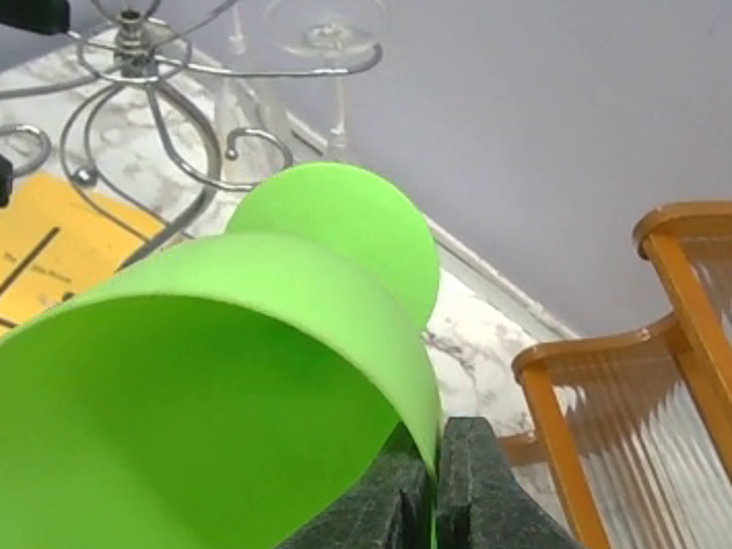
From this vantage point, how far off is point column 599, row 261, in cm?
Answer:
72.7
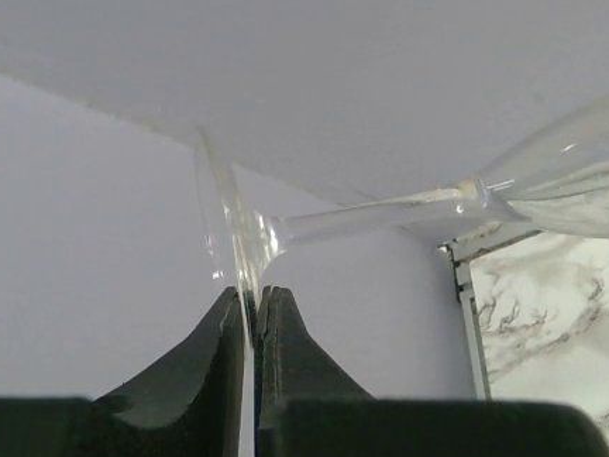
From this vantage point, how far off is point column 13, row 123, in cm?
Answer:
37.9
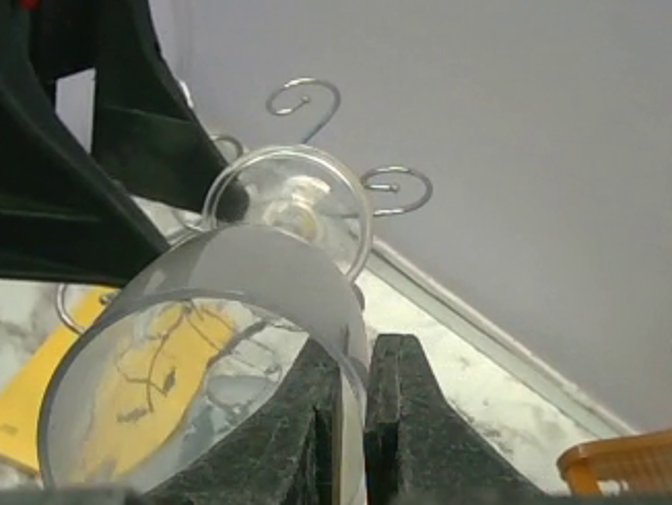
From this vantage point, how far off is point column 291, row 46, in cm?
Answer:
88.1
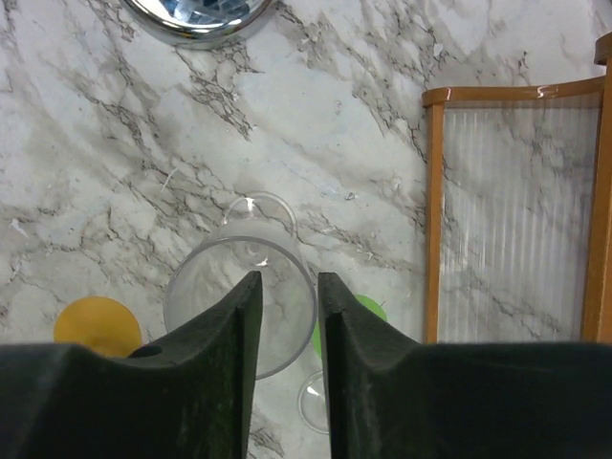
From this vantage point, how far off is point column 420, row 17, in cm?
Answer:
32.7
